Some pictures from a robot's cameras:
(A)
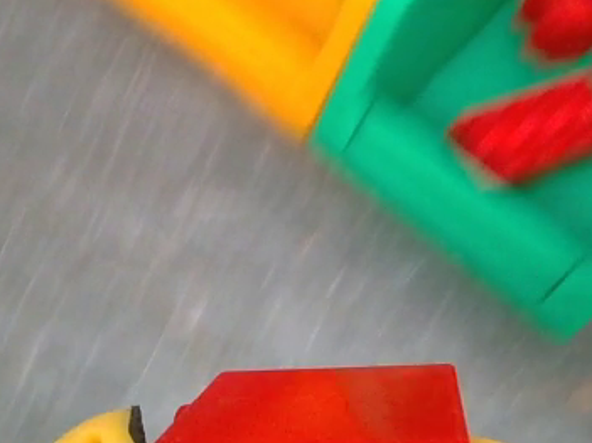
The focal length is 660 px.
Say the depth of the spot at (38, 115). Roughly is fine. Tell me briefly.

Depth: 309 millimeters.

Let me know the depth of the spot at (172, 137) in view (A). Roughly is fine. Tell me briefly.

About 299 millimeters.

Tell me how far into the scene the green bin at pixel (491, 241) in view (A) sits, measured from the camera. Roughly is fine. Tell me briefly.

227 millimeters.

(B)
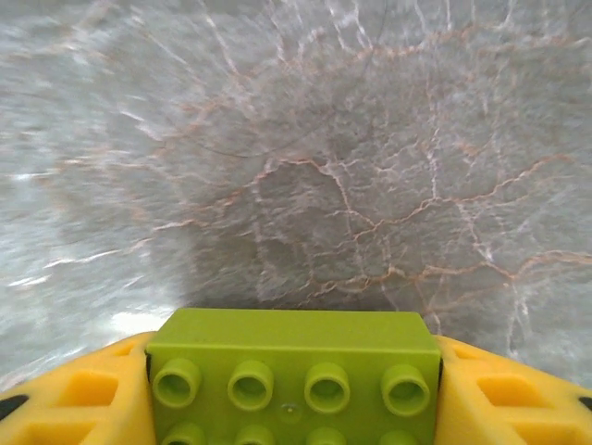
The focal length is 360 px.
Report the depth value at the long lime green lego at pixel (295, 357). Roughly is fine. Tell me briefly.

75 millimeters, roughly.

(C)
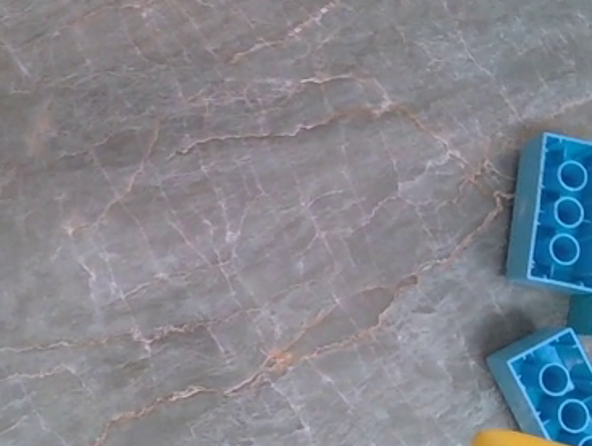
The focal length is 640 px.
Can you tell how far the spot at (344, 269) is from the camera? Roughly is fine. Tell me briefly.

Around 284 millimeters.

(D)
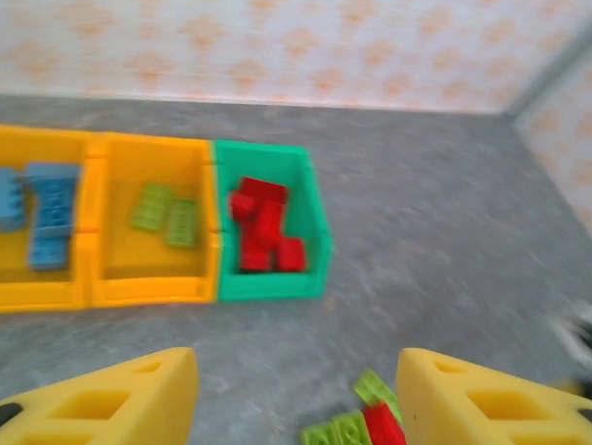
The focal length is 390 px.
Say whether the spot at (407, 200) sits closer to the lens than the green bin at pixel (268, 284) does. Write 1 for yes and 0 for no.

0

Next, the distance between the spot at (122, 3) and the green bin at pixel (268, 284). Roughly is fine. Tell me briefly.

Straight line: 382 millimeters.

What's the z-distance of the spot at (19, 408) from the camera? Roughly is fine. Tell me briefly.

It's about 62 millimeters away.

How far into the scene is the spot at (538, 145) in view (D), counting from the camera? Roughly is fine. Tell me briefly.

Estimated at 839 millimeters.

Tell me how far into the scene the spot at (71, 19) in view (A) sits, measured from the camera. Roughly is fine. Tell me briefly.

328 millimeters, roughly.

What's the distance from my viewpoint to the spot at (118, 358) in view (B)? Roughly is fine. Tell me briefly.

Close to 78 millimeters.

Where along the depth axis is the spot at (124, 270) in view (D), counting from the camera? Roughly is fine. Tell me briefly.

Looks like 416 millimeters.

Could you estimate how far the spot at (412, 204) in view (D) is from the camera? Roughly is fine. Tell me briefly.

Estimated at 613 millimeters.

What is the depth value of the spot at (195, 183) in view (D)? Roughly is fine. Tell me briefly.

491 millimeters or so.

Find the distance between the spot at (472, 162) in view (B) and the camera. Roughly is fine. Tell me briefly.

It's 94 millimeters away.

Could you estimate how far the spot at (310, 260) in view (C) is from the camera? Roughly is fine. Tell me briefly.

I'd say 282 millimeters.

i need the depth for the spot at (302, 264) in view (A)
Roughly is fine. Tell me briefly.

The camera is 272 millimeters from the spot at (302, 264) in view (A).

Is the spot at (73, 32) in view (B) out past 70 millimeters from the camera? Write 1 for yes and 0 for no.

1

